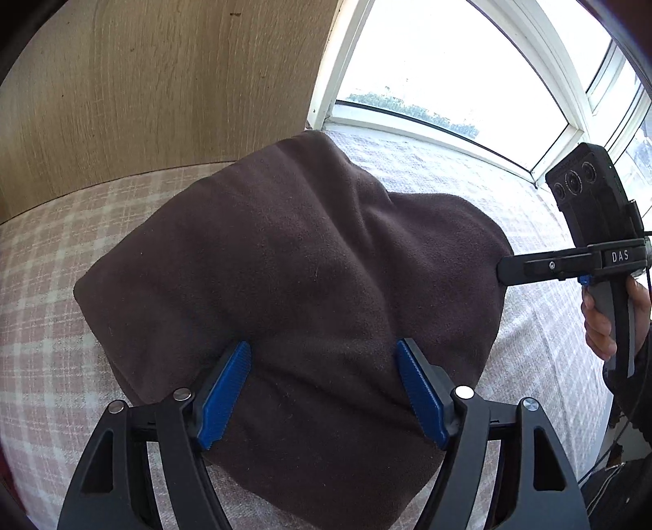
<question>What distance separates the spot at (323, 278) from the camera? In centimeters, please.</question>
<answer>12.1 cm</answer>
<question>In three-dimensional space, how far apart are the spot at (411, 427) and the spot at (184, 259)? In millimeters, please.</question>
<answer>143 mm</answer>
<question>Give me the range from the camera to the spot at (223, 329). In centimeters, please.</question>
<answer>11.0 cm</answer>
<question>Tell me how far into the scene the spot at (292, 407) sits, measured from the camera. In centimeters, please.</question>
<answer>10.6 cm</answer>
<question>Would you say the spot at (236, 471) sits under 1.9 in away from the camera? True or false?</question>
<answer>False</answer>
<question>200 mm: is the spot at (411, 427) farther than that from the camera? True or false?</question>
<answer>False</answer>
